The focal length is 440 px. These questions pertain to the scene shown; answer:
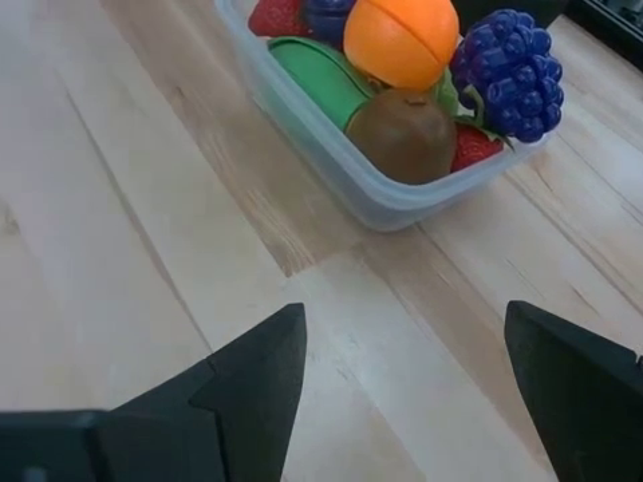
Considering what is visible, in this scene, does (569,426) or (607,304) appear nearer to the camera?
(569,426)

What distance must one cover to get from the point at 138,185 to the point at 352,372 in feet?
0.456

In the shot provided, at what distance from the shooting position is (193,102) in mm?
265

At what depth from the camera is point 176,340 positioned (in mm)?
183

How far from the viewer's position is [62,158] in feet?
0.746

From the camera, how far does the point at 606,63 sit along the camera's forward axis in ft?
1.243

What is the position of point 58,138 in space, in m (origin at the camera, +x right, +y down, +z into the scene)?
(-0.133, -0.052, 0.235)

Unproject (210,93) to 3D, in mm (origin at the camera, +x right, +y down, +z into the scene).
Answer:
(-66, -90, 272)

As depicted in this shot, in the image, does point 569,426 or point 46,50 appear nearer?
point 569,426

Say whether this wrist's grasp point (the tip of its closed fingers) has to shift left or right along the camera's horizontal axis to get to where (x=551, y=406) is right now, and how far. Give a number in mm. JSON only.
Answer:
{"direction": "right", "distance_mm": 23}

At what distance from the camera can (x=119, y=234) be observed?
0.208m

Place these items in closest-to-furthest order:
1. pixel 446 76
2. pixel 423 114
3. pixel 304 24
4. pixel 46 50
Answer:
1. pixel 423 114
2. pixel 446 76
3. pixel 304 24
4. pixel 46 50

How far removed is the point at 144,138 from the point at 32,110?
0.058 metres

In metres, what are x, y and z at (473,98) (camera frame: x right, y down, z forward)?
(0.072, -0.068, 0.200)

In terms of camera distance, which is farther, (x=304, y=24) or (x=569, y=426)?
(x=304, y=24)

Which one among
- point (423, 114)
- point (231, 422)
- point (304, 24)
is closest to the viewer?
point (231, 422)

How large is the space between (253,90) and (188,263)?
124mm

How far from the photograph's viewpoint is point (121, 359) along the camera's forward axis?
0.176m

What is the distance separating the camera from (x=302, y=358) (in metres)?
0.098

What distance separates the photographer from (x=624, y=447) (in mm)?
60

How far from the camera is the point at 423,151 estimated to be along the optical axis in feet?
0.603

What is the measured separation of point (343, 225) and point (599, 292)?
14.7 cm

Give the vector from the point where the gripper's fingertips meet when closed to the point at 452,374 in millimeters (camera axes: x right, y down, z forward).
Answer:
(37, 40, 82)

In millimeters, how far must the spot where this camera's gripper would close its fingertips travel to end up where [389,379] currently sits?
87

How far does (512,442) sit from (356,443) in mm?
67

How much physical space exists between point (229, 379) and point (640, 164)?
1.153 ft

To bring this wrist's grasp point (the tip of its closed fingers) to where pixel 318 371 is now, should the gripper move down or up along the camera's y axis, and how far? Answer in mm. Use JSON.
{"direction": "down", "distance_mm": 35}
